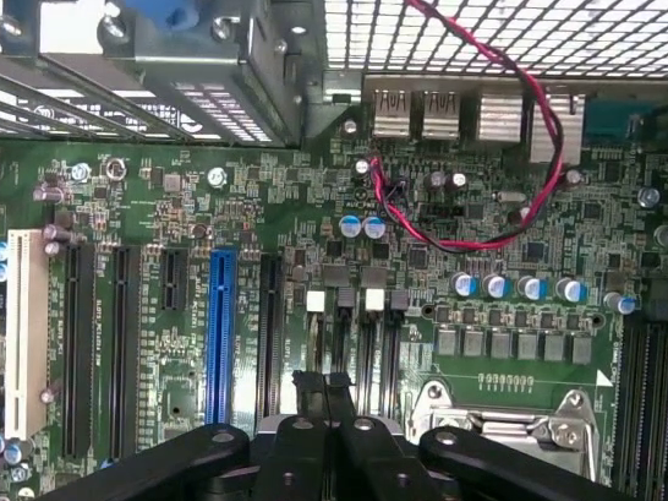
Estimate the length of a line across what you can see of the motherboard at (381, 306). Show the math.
Physical size ~ 24.6 cm
Edge pixels: (40, 317), (640, 298)
Size in the image = sqrt((640 - 40)**2 + (317 - 298)**2) = 600 px
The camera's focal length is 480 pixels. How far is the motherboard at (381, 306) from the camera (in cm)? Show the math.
Depth = focal length * physical size / size in the image = 480 * 24.6 / 600 = 19.7 cm
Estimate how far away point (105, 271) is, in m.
0.204
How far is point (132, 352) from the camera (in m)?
0.204
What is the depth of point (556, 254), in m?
0.191
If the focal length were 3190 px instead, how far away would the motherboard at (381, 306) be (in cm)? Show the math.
Depth = focal length * physical size / size in the image = 3190 * 24.6 / 600 = 130.8 cm
